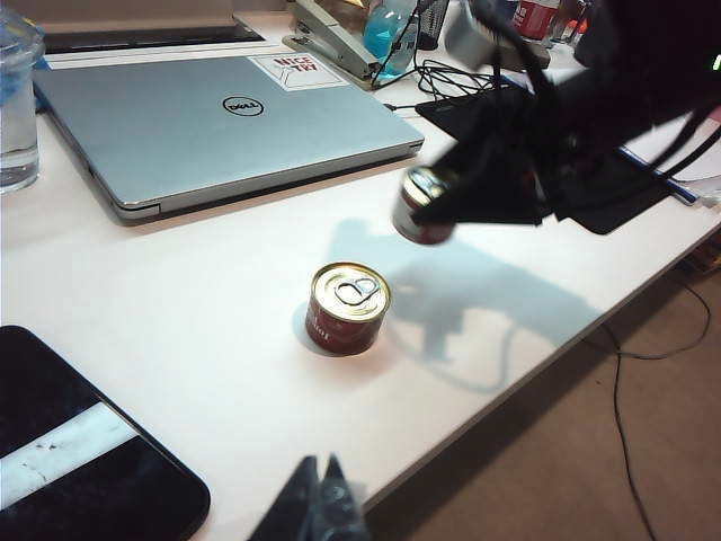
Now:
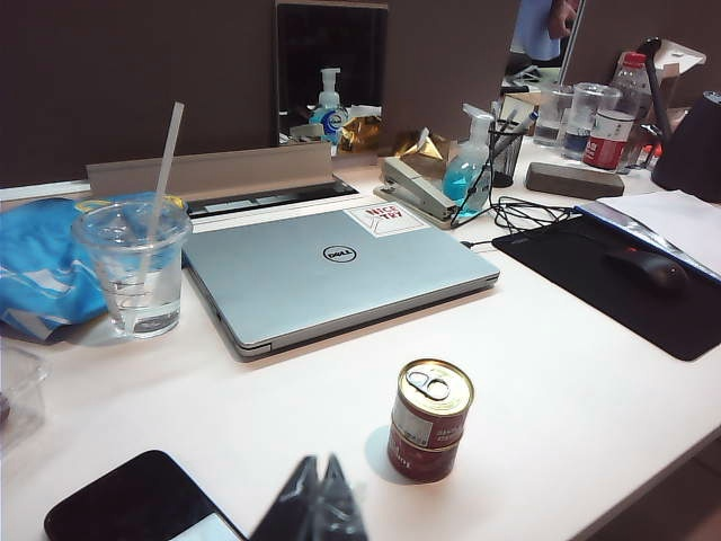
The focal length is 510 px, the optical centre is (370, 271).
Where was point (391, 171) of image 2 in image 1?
[304, 16]
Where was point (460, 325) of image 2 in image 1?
[381, 193]
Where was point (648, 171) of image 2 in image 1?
[571, 48]
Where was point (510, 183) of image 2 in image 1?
[435, 46]
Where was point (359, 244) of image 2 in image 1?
[268, 97]
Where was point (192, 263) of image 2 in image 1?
[52, 106]
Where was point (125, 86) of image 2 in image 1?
out of view
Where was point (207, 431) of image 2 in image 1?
[83, 304]
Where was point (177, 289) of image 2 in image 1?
[31, 133]
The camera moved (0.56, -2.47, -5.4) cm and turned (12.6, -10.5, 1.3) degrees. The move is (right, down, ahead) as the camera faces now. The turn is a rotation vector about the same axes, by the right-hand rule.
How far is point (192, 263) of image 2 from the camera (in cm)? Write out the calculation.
Match in image 1: (52, 106)
Lens distortion: small
With the camera's turn undone = (52, 106) rotated by (-12.6, 10.5, -1.3) degrees = (178, 238)
Disparity in y = 238 - 263 = -25 px
Pixels from centre = 238 - 271 = -33 px
Depth = (focal length · move down - pixels from centre · move ahead) / disparity = (510 · (-2.47) - (-33) · (-5.4)) / (-25) = (-1259.7 - 178.2) / (-25) = -1437.9 / (-25) = 57.5 cm
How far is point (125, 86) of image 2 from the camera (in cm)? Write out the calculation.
Match in image 1: out of view, so can't triangulate
Estimated depth ≈ 68.9 cm
